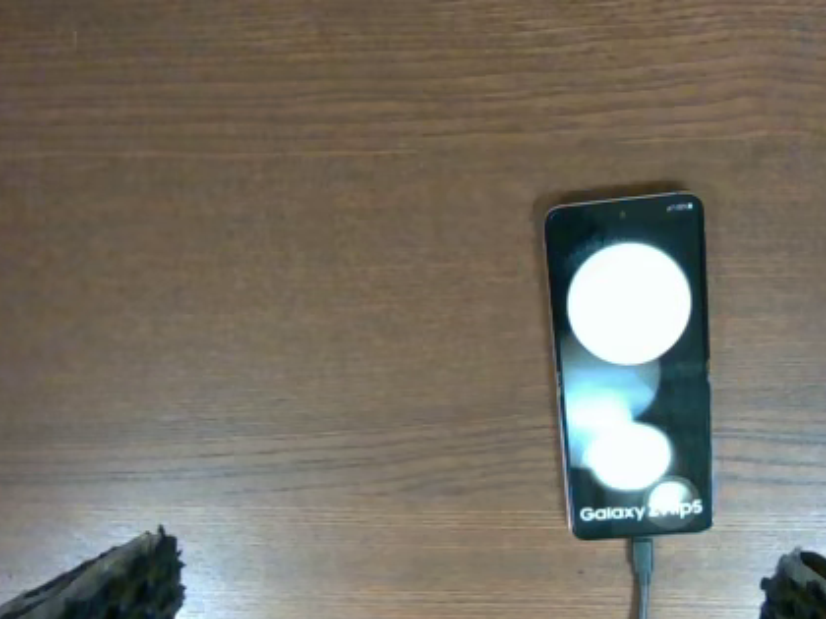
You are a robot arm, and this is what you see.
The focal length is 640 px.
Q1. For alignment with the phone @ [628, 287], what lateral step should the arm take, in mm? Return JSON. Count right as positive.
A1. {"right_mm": 64}

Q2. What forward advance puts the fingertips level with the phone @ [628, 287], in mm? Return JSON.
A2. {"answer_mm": 206}

